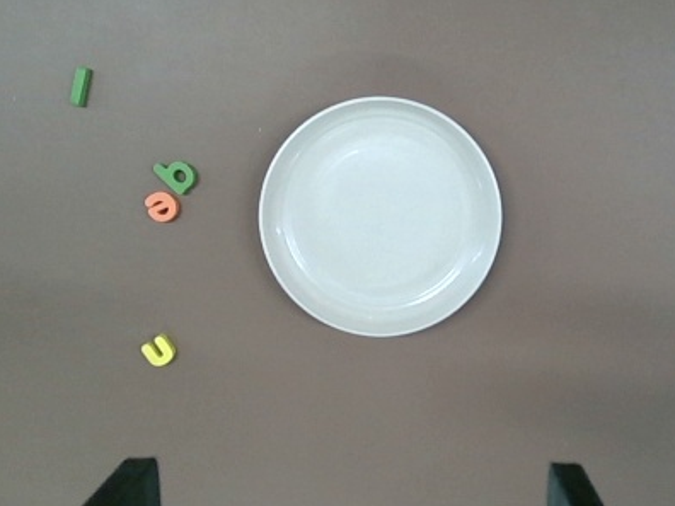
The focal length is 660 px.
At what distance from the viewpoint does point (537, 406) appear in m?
0.580

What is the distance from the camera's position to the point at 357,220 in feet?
1.833

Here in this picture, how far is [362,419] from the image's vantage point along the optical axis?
0.600 meters

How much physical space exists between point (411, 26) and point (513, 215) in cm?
17.9

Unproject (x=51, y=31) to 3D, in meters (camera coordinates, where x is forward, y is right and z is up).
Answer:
(0.563, -0.234, 0.184)

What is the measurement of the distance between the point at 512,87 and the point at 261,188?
226 mm

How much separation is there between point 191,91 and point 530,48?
0.929 ft

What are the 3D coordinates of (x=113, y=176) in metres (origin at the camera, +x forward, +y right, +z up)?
(0.581, -0.189, 0.066)

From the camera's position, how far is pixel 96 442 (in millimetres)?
631

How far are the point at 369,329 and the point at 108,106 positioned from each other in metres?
0.289

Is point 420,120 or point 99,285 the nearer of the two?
point 420,120

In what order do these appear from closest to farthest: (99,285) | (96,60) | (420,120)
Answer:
(420,120) → (96,60) → (99,285)

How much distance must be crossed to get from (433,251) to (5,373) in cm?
40.2

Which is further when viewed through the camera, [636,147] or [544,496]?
[544,496]

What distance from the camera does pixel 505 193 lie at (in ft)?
1.798

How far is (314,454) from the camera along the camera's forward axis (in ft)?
2.004

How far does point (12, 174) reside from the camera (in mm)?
590

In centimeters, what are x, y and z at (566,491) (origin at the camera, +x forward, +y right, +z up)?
(13.0, 4.6, -4.8)

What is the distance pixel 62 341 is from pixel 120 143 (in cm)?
18.7

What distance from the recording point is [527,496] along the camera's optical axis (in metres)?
0.597

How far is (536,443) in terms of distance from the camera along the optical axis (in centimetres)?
58.6

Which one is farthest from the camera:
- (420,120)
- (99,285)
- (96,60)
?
(99,285)

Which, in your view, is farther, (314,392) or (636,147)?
(314,392)
